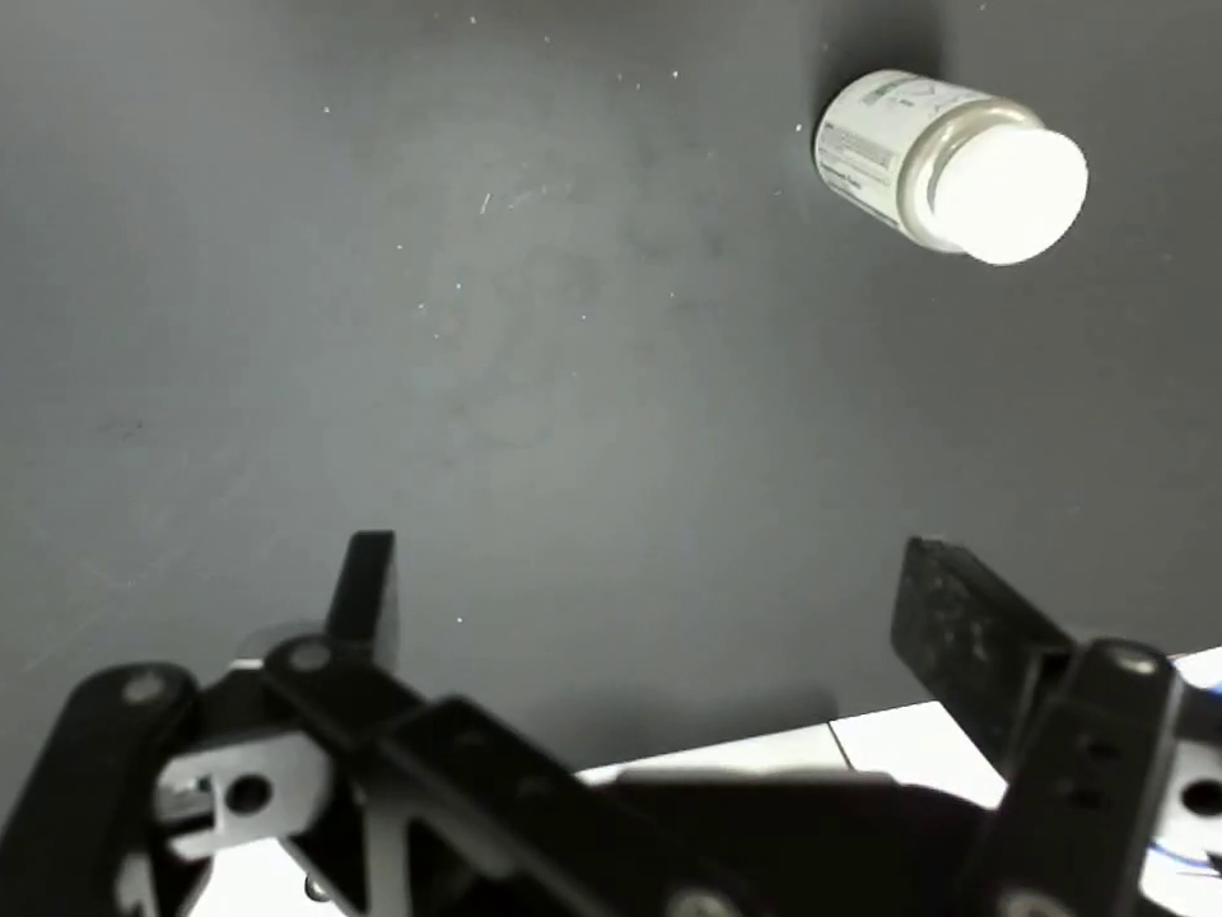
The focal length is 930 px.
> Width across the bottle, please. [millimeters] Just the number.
50
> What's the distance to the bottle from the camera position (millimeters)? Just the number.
318
